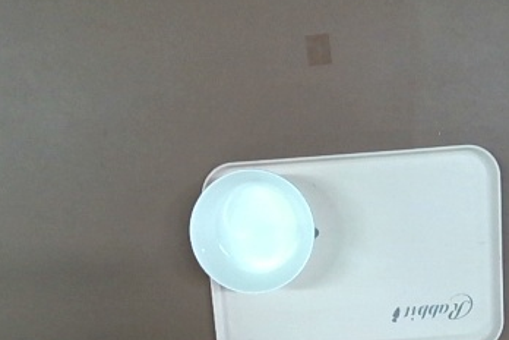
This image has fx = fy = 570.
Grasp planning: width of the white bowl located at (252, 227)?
Approximately 0.119 m.
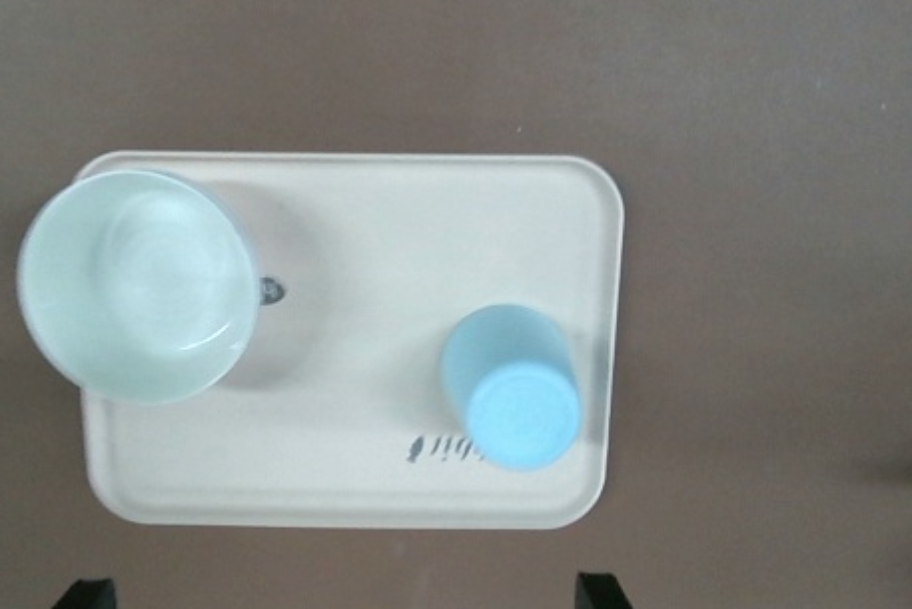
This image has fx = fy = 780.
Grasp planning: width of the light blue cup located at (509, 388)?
Approximately 0.060 m.
